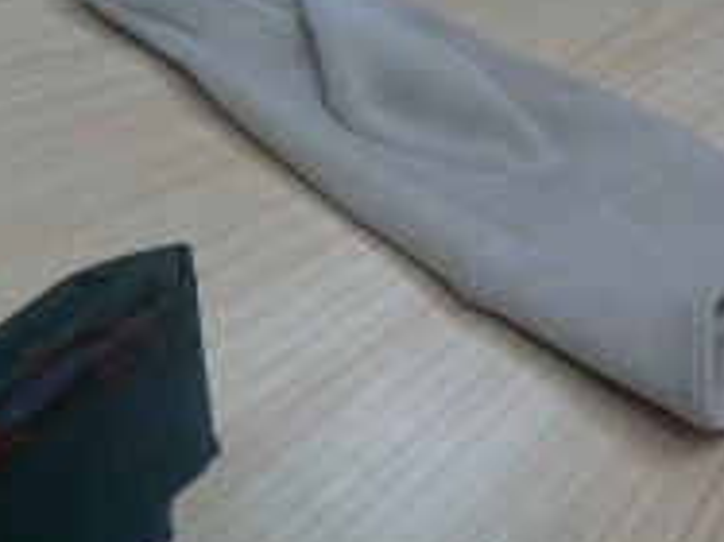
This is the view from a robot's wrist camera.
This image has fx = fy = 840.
depth of pixel (679, 164): 21.4 cm
pixel (706, 458) distance from viewpoint: 15.0 cm
the cuff at pixel (652, 319) depth (from camera): 16.6 cm
farther object (pixel (609, 160) | pixel (369, 420)): pixel (609, 160)
camera depth of pixel (559, 485): 14.7 cm
pixel (605, 303) depth estimate: 17.3 cm
range to pixel (164, 48): 25.3 cm
